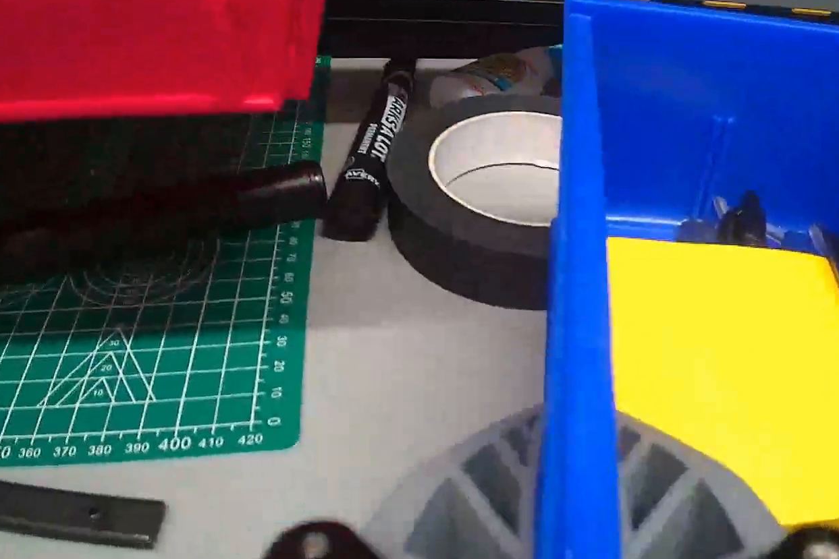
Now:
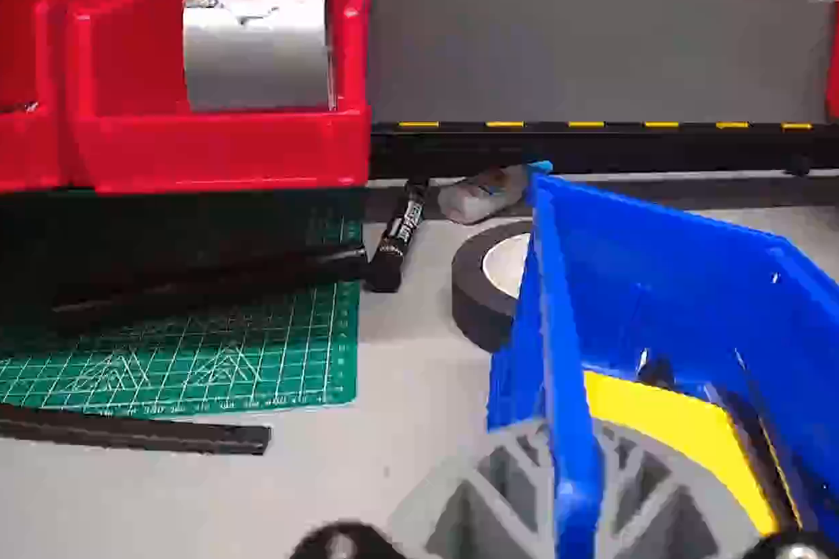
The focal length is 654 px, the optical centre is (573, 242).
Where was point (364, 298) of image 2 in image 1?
[319, 250]
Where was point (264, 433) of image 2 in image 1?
[153, 510]
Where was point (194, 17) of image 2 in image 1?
out of view
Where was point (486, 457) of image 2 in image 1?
on the gripper
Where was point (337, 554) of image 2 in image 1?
on the gripper
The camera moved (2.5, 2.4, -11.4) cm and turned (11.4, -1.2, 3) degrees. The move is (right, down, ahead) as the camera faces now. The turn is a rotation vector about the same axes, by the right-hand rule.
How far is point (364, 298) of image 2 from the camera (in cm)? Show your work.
Same point in image 1: (319, 250)
Lens distortion: small
Without the rotation = (319, 250) rotated by (-11.4, 1.2, -3) degrees = (333, 395)
Parallax in y = 395 - 298 = 97 px
Pixels from centre = 395 - 242 = 153 px
Depth = (focal length · move down - pixels from centre · move ahead) / parallax = (654 · 2.4 - 153 · (-11.4)) / 97 = (1569.6 - (-1744.2)) / 97 = 3313.8 / 97 = 34.2 cm
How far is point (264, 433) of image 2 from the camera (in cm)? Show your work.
Same point in image 1: (153, 510)
Lens distortion: too large to triangulate
Depth ≈ 24.6 cm
